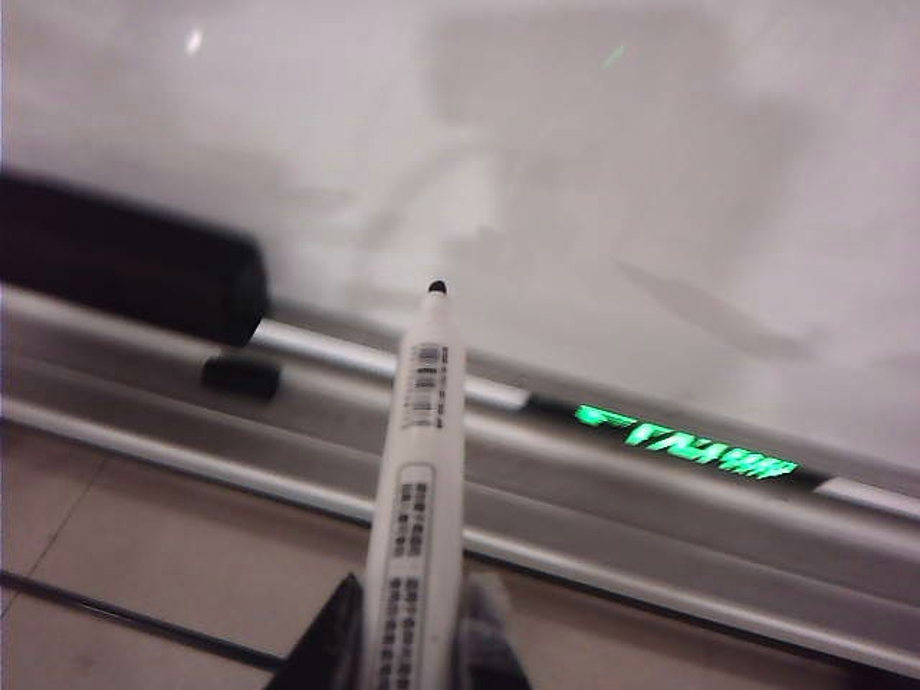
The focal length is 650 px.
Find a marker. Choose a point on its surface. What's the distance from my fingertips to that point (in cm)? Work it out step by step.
Where the fingertips would meet: at (407, 597), depth ≈ 9.6 cm
Marker: at (413, 574), depth ≈ 9.0 cm
Forward = object depth - fingertip depth = 9.0 - 9.6 = -0.6 cm
Right of the fingertips ≈ 0.1 cm
Down from the fingertips ≈ -0.5 cm
Distance = sqrt(forward^2 + right^2 + down^2) = sqrt((-0.6)^2 + 0.1^2 + (-0.5)^2) = 0.8 cm
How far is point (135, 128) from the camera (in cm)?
23.7
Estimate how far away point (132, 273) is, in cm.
26.3
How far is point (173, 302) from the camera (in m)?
0.27
